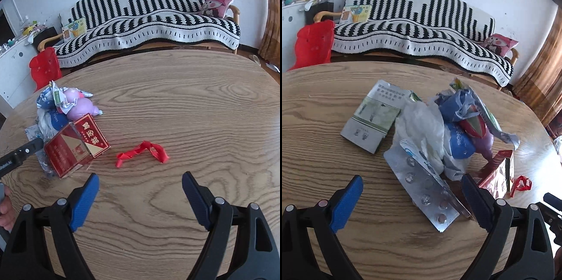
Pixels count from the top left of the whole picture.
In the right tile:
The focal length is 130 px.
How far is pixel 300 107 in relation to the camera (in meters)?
0.163

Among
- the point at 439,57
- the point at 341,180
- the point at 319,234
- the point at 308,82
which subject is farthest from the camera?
the point at 439,57

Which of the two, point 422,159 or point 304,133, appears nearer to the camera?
point 422,159

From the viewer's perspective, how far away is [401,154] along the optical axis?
129 millimetres

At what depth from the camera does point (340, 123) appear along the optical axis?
0.169 m

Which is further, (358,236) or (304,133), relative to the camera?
(304,133)

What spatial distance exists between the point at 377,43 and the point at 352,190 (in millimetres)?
891

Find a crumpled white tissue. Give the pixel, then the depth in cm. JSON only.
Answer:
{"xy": [423, 129], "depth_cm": 13.0}

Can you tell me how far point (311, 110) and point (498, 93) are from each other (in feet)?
1.706

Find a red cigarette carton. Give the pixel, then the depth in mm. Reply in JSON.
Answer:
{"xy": [499, 174], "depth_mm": 133}

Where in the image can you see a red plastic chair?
(313,45)

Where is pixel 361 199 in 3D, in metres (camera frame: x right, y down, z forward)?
(-0.065, 0.065, 0.123)

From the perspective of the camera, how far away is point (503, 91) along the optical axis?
5.295 feet

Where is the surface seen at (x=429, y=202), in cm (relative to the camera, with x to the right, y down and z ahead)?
(0.9, 6.4, 12.5)

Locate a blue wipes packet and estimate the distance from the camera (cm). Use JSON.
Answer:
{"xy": [459, 140], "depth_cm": 14.8}

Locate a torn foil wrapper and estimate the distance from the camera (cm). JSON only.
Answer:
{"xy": [485, 112], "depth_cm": 13.2}

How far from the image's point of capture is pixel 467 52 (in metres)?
0.728

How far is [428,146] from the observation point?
13.0cm

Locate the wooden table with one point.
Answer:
(292, 138)

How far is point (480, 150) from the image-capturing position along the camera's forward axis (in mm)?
159

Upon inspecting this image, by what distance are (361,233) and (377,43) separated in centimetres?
92.3

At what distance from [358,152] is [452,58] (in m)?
0.885

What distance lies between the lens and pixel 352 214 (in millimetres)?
110
